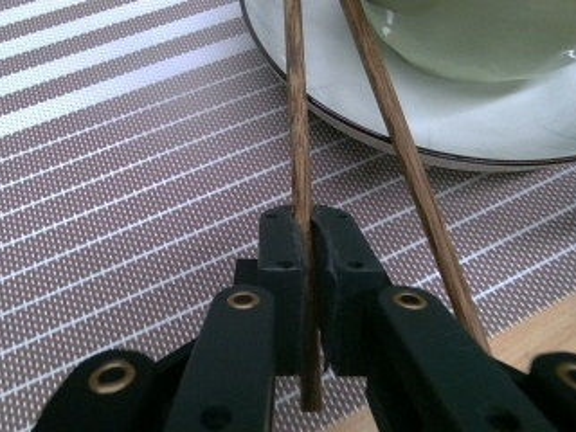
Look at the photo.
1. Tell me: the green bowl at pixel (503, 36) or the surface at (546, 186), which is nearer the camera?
green bowl at pixel (503, 36)
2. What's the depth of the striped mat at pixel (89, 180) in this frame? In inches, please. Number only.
5.9
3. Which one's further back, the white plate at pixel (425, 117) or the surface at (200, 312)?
white plate at pixel (425, 117)
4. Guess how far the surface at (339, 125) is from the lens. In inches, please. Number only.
4.7
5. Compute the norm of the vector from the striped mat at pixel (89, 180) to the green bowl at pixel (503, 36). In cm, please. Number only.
15.2
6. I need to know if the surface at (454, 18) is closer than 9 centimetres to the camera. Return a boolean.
False
